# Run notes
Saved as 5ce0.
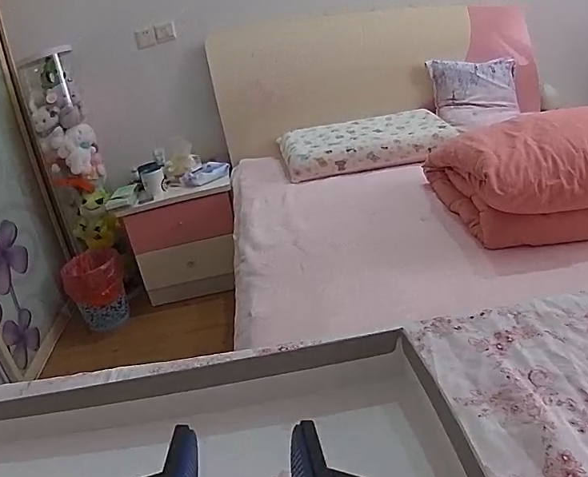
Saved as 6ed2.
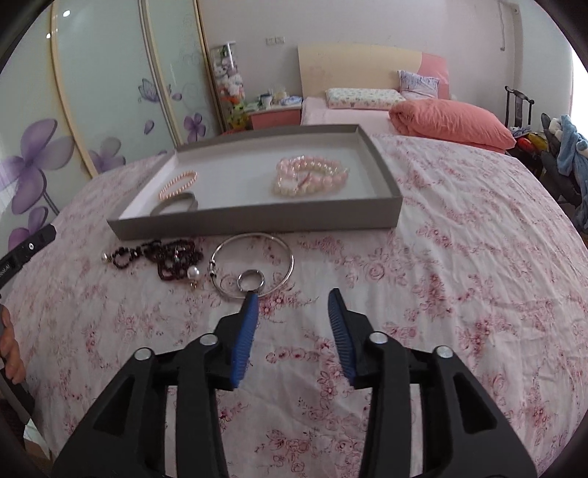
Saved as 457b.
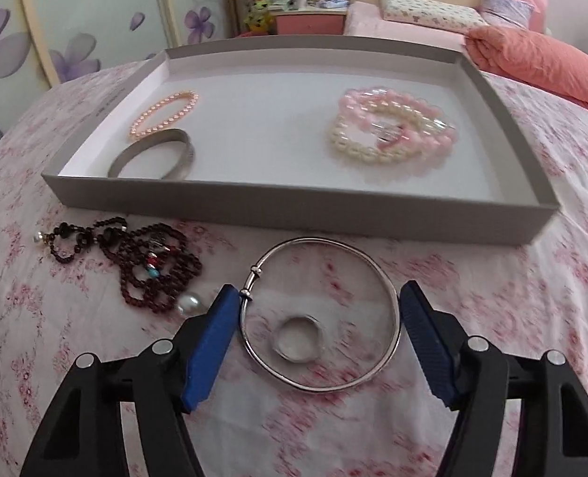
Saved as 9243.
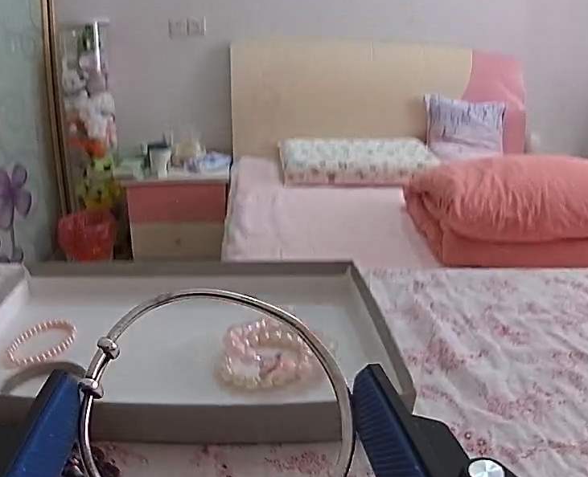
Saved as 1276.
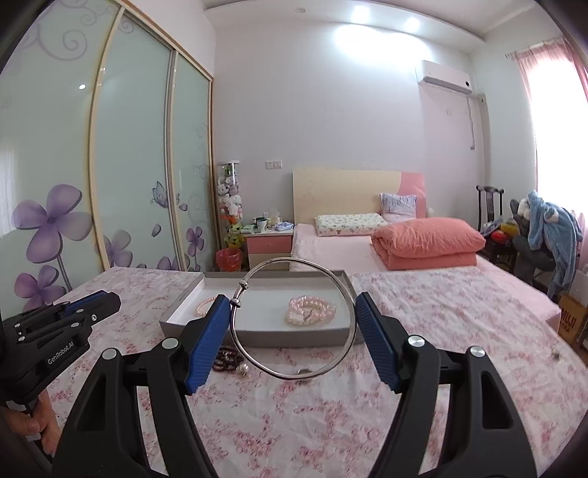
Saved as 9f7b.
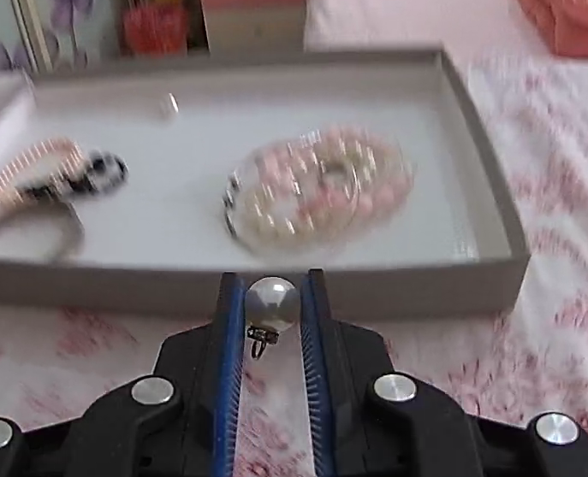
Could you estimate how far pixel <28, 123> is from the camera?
~0.37 m.

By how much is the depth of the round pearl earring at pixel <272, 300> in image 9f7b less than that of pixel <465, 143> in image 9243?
2.09 m.

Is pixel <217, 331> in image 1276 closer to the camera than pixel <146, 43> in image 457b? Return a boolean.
True

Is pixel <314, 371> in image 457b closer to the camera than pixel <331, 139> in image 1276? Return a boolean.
True

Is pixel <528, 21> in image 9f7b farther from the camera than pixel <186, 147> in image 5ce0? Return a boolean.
False

